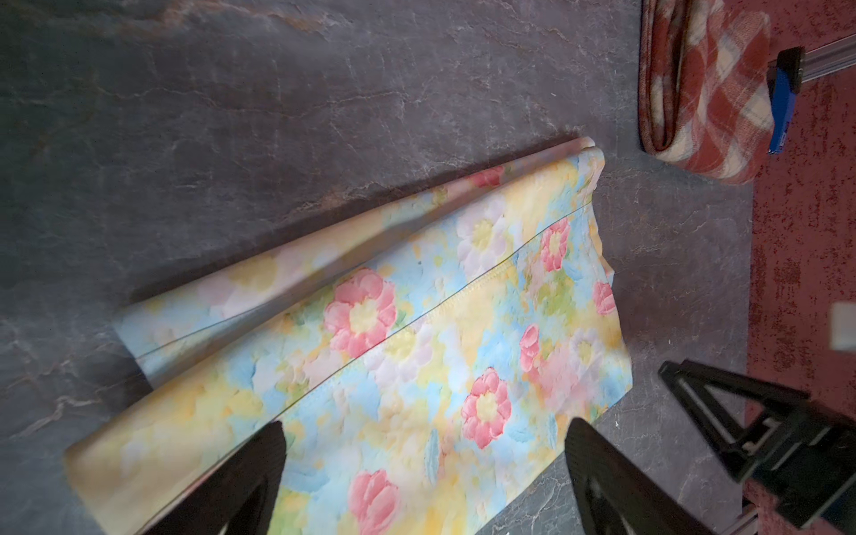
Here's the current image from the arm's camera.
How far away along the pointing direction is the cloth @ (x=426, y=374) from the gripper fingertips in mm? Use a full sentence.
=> The approach depth from the fingertips to the cloth @ (x=426, y=374) is about 90 millimeters.
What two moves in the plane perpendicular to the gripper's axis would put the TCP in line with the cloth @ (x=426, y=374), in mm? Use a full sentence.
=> Aligning the claw with the cloth @ (x=426, y=374) in the gripper frame takes 3 millimeters to the right and 65 millimeters down.
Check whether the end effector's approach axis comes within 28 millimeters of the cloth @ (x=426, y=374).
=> no
